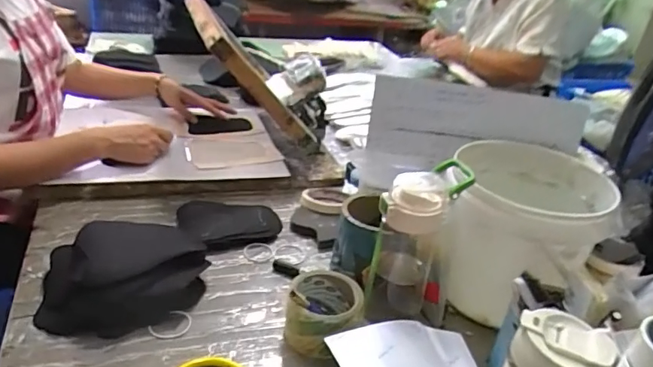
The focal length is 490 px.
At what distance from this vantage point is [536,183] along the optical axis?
740 mm

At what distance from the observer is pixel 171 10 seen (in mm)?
1481

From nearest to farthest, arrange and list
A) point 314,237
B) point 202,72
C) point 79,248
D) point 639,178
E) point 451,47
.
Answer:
point 79,248, point 314,237, point 639,178, point 202,72, point 451,47

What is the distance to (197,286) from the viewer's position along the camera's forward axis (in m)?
0.643

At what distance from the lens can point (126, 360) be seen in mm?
554

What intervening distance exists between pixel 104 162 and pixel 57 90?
191 mm

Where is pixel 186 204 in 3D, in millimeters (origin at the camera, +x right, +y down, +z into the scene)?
(-234, 36, 825)

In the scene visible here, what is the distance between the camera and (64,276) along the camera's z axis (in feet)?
2.039

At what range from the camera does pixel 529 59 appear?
1435mm

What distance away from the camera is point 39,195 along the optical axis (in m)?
0.800

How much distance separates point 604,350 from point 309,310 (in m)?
0.298

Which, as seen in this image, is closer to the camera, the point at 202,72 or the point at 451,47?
the point at 202,72

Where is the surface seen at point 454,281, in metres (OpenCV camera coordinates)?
(0.169, 0.130, 0.655)

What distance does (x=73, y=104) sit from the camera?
1.122 metres

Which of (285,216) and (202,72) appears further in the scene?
(202,72)

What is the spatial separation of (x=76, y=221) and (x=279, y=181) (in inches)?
13.62

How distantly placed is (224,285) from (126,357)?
0.163m

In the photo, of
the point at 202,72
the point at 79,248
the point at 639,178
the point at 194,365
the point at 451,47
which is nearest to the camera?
the point at 194,365

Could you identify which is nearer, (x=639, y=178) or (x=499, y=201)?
(x=499, y=201)

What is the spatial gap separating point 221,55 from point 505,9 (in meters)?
1.112

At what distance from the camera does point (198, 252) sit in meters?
0.651

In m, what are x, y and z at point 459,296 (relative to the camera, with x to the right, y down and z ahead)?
(0.178, 0.152, 0.663)

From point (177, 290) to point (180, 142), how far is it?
17.25 inches
